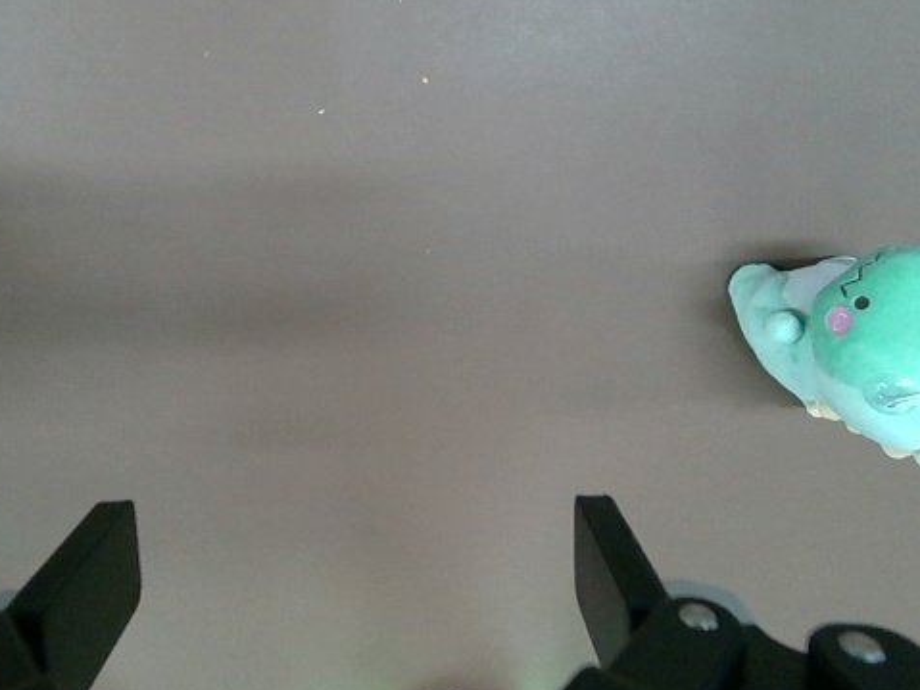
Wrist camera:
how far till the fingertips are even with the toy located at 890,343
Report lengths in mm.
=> 257 mm
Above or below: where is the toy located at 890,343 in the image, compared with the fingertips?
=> Above
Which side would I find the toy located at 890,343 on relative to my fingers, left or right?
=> Right
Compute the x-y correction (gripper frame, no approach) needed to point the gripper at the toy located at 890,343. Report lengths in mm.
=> Right: 292 mm and down: 29 mm
